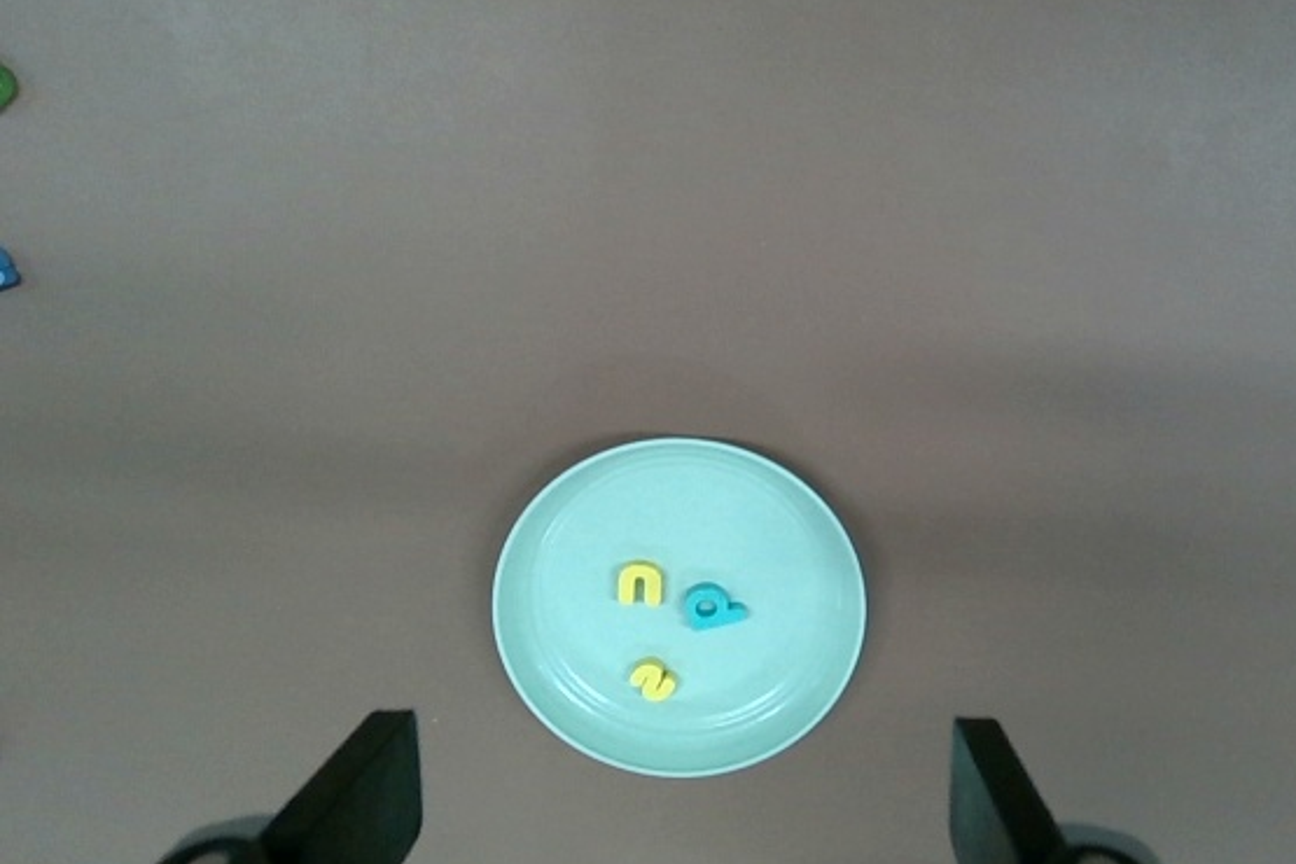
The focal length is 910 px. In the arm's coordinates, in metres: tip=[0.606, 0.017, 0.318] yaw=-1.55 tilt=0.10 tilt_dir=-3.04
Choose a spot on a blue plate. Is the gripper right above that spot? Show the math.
Blue plate: at (743, 650)
Where the gripper would land: (720, 389)
Gap right in the picture ≈ 0.010 m
Gap up in the picture ≈ -0.150 m
Picture right, in the arm's axes = (cos(yaw), sin(yaw)) = (cos(-1.55), sin(-1.55)) = (0.021, -1.000)
Picture up, in the arm's axes = (-sin(yaw), cos(yaw)) = (1.000, 0.021)
Move = gap right * picture right + gap up * picture up = 0.010 * (0.021, -1.000) + (-0.150) * (1.000, 0.021) = (-0.150, -0.013) m
Target = tip + move = (0.606, 0.017) + (-0.150, -0.013) = (0.456, 0.004) m
Length of the move = sqrt((-0.150)^2 + (-0.013)^2) = 0.151 m
Lined up (within 0.02 m)? 0.151 >= 0.02, so no
